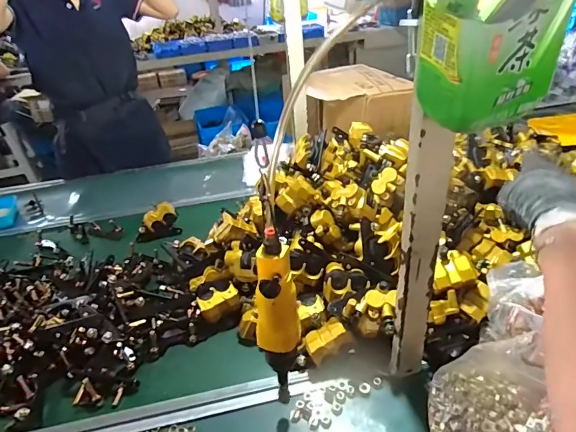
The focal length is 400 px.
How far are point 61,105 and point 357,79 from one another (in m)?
0.92

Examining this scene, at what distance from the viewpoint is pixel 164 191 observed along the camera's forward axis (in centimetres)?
139.8

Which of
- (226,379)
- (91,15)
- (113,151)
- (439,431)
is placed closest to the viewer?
(439,431)

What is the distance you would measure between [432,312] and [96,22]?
127.3cm

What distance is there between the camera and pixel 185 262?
0.82 m

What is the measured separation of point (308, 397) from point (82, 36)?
1234mm

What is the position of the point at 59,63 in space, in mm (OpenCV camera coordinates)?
(-702, -470, 1227)

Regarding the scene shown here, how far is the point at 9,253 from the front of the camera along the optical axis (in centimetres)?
105.0

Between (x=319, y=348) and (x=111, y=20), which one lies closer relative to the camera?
(x=319, y=348)

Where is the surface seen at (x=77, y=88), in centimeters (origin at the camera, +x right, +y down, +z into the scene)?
(-65.7, -39.9, 124.5)

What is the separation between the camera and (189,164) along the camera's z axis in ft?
4.66

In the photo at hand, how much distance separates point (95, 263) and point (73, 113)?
25.58 inches

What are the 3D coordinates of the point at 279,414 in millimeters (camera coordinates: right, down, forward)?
(-12, 286, 574)

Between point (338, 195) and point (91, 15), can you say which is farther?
point (91, 15)

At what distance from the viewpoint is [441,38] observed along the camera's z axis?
0.30 meters

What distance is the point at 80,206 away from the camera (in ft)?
3.95

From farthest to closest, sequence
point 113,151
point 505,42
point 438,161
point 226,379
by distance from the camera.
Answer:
point 113,151, point 226,379, point 438,161, point 505,42

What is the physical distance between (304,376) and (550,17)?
0.54 meters

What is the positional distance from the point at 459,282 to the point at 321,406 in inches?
11.47

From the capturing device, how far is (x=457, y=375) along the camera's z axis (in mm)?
517

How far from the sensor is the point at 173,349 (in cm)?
70.1

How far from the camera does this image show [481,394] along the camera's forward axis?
0.49 m

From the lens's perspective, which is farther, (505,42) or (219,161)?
(219,161)
